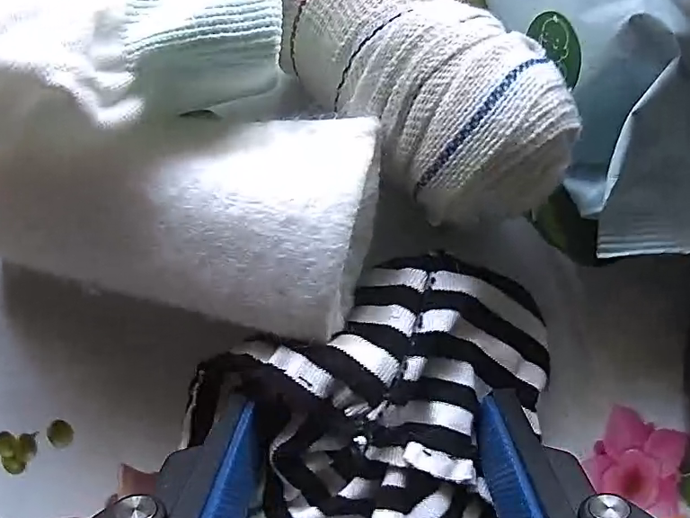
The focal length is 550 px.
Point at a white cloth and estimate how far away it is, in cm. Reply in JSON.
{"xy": [247, 225], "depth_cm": 10.4}
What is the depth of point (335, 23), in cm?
11.5
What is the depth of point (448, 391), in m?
0.113
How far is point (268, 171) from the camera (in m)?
0.106
